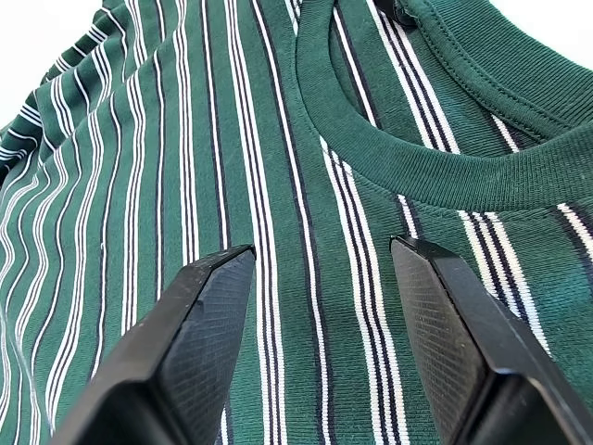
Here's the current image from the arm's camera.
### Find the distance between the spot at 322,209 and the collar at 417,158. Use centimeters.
4.4 cm

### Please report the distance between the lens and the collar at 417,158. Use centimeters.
10.9 cm

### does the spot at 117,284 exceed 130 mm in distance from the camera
yep

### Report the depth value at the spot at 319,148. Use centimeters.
13.5 cm

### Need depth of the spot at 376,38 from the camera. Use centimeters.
12.6 cm

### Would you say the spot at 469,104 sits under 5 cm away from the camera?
nope

